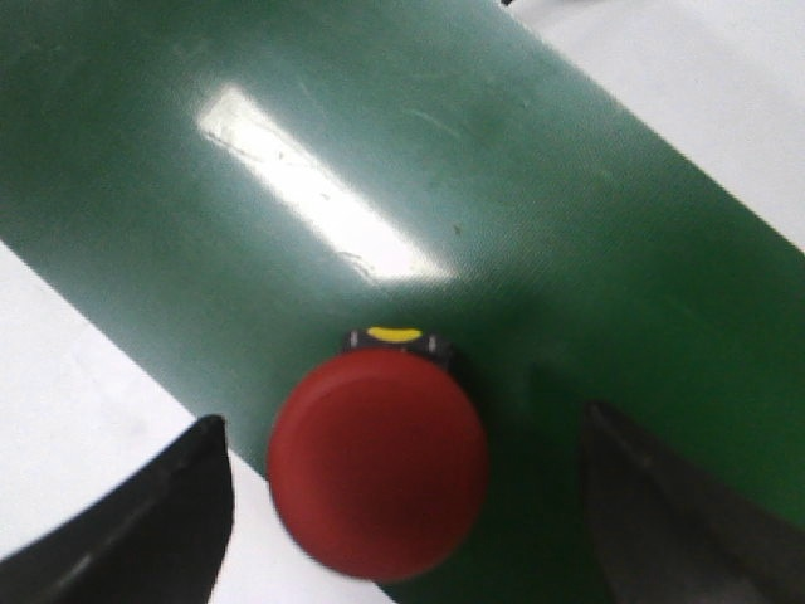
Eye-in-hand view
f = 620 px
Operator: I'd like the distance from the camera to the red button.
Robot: roughly 11.9 cm
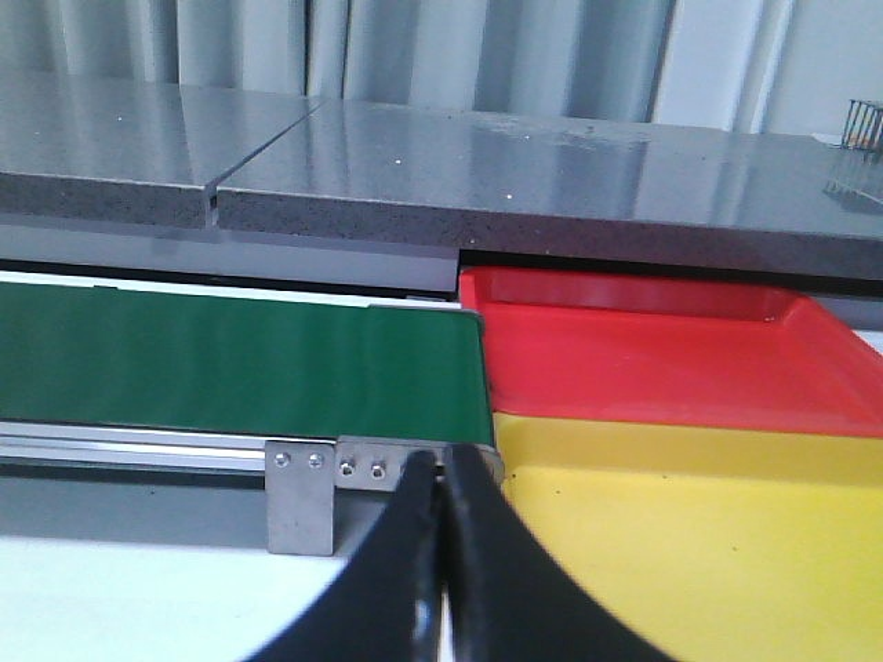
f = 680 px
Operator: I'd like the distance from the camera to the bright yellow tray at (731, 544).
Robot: roughly 37.1 cm
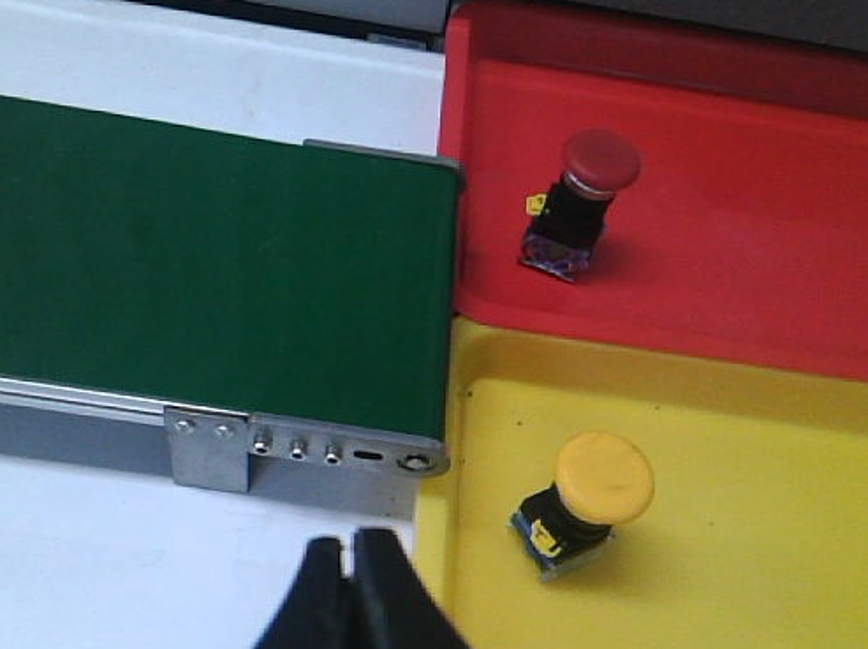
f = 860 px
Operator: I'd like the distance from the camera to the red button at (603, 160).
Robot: roughly 41.5 cm
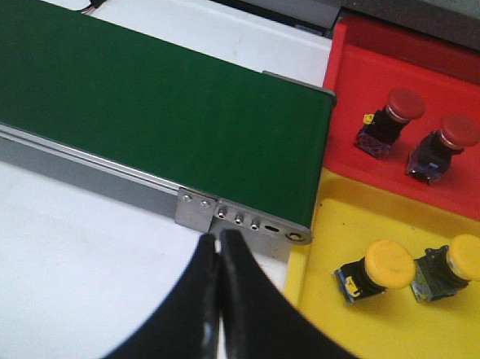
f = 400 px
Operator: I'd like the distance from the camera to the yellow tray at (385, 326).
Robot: roughly 34.8 cm
